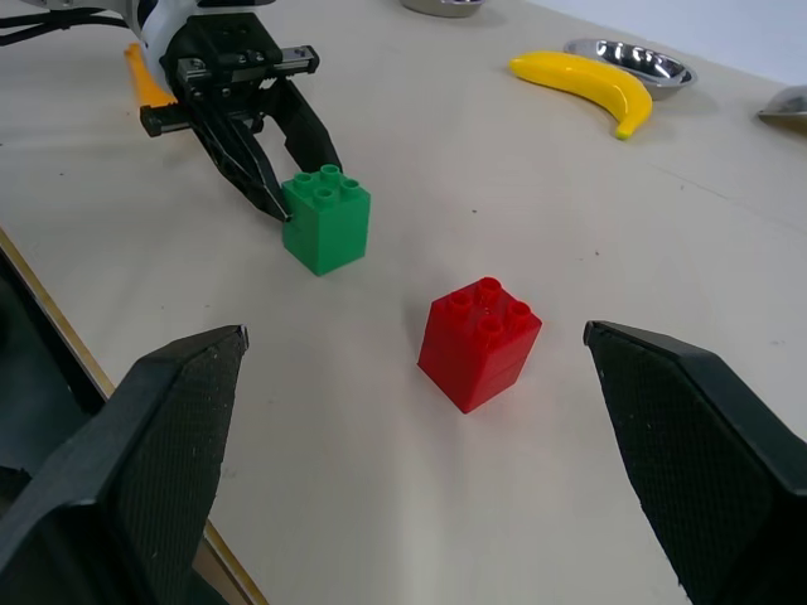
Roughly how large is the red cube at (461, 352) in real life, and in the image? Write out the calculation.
Real size ≈ 4.9 cm
Opposite edges: (432, 381), (517, 300)
Apparent size = sqrt((517 - 432)^2 + (381 - 300)^2) = 117 px
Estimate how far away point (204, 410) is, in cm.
8.0
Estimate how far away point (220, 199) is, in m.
0.29
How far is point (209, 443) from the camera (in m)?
0.08
